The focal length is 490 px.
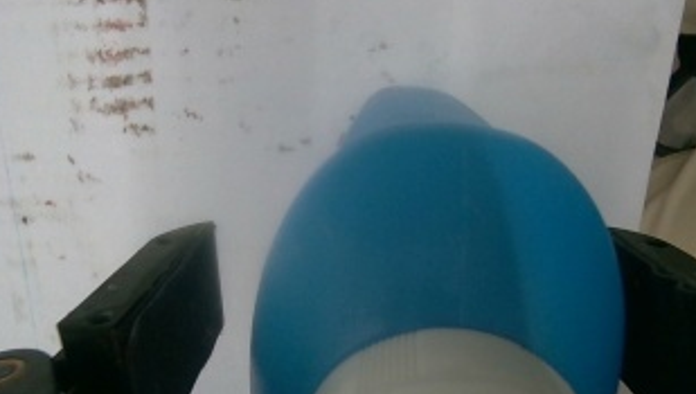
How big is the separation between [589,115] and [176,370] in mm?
209

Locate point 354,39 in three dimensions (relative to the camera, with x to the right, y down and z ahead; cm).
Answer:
(0.3, -7.0, 22.0)

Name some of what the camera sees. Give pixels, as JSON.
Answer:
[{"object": "bottle", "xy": [440, 262]}]

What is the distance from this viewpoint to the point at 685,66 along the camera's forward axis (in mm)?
664

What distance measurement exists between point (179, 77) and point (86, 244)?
0.096 m

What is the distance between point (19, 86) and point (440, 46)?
0.194 meters

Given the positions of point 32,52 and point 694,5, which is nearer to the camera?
point 32,52

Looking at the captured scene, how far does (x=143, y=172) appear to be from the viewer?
0.235 m

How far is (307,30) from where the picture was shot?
0.722 ft

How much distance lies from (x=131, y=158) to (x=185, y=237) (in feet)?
0.529

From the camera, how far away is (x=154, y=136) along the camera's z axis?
23.2cm

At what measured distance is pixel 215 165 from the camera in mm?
233

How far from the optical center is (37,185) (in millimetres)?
238

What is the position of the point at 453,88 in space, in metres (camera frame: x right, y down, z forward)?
(0.048, -0.049, 0.223)

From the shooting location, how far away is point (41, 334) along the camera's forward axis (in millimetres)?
254

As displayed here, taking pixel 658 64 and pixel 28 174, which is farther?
pixel 28 174

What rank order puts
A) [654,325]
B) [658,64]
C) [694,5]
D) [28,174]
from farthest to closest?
1. [694,5]
2. [28,174]
3. [658,64]
4. [654,325]

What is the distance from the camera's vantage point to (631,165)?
0.226m
